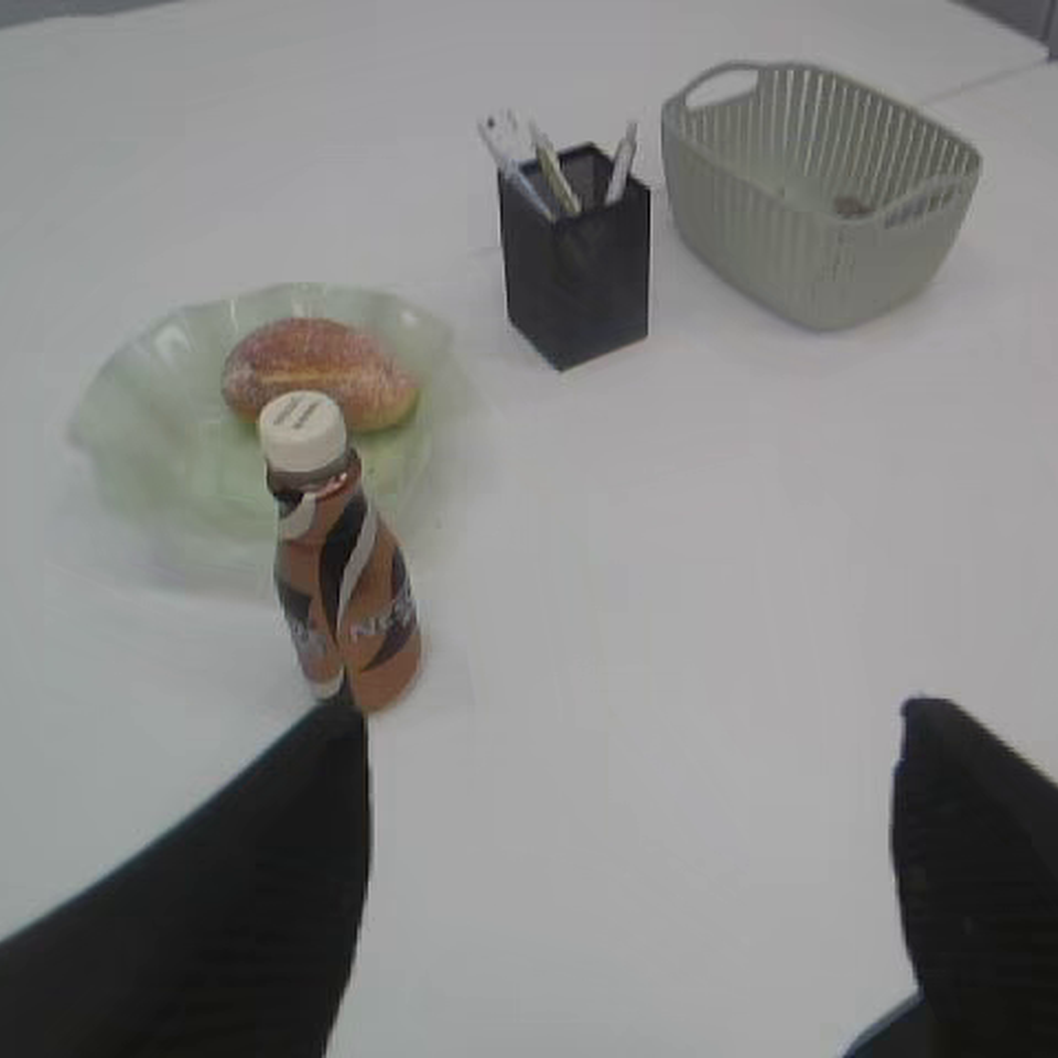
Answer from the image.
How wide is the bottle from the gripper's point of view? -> Just about 2.0 in.
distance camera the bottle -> About 18.1 in.
